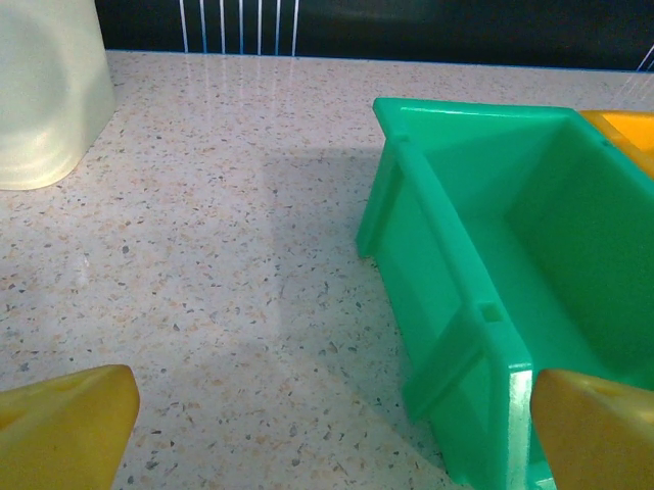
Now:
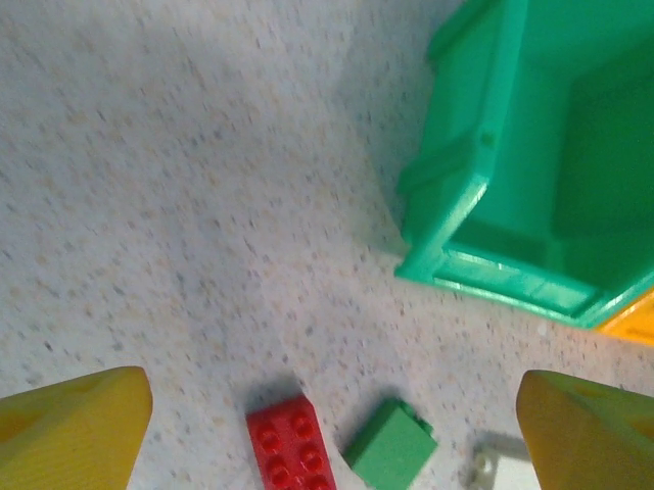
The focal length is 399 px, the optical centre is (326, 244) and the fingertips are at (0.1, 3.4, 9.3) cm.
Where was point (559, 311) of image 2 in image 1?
out of view
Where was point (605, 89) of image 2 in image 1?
[538, 212]
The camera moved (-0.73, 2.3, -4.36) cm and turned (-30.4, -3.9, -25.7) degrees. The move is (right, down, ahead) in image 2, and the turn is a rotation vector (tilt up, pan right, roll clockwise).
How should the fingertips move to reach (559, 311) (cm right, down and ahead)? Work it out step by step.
Same point in image 1: out of view, so can't triangulate
Depth by eye ≈ 21.2 cm
Right of the camera = (x - centre x) × depth / focal length = (559 - 326) × 21.2 / 399 = 12.4 cm
Down from the camera = (y - centre y) × depth / focal length = (311 - 244) × 21.2 / 399 = 3.6 cm
From the fingertips = (right, down, depth) - fingertips = (12.4, 3.6, 21.2) - (0.1, 3.4, 9.3) = (12.3, 0.2, 11.9) cm
Is that point where the fingertips would close? no
